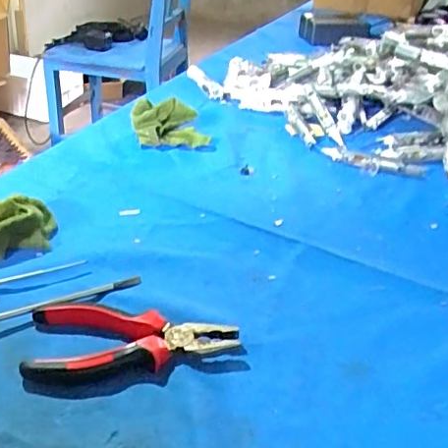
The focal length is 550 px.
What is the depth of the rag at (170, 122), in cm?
76.1
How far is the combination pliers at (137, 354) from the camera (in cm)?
42.0
